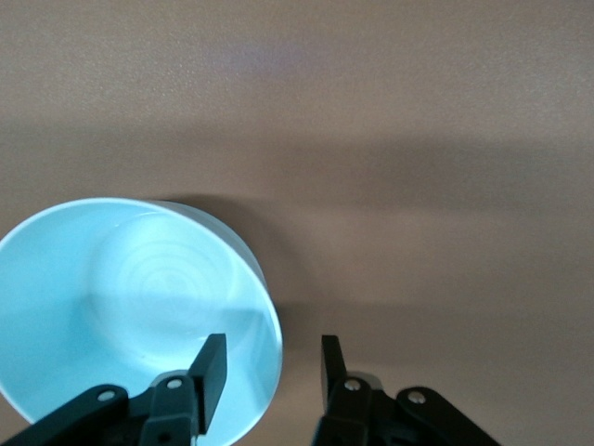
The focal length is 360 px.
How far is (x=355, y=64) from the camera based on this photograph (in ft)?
0.489

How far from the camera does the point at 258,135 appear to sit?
0.516 feet

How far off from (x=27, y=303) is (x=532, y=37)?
0.775 feet

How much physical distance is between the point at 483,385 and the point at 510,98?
143 millimetres

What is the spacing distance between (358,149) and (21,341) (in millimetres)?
166

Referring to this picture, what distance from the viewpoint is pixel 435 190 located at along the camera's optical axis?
162mm

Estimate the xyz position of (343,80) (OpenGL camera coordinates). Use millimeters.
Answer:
(19, 61, -151)

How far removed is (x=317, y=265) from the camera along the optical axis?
0.564 feet

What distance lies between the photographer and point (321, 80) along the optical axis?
151mm

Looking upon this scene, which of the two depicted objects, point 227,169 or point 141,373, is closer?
point 227,169

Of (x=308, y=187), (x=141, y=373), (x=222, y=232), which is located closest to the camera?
(x=222, y=232)

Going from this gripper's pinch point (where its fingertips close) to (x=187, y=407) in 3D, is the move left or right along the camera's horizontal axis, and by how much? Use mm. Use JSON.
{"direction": "left", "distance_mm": 22}

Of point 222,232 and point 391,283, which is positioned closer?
point 222,232

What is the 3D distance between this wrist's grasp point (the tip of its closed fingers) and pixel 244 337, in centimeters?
2.1

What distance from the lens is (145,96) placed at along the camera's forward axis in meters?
0.154

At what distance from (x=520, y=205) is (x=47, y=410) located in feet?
0.746

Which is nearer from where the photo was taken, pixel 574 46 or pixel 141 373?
pixel 574 46

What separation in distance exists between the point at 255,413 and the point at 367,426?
74 mm

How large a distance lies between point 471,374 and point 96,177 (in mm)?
209

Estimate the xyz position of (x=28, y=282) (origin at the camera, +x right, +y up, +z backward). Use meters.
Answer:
(-0.112, -0.024, -0.147)

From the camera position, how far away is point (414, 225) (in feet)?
0.545

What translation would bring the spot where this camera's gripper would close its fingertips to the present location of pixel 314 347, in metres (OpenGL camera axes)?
(0.018, -0.003, -0.020)

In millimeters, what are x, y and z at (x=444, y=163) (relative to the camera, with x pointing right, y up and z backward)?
(64, 27, -159)

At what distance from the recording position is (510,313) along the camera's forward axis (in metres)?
0.176

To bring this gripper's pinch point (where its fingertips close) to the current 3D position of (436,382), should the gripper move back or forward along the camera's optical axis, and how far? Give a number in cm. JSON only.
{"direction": "forward", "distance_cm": 2.4}

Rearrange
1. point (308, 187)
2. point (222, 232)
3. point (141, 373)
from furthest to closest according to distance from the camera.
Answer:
point (141, 373), point (308, 187), point (222, 232)

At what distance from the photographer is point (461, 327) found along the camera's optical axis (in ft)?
0.587
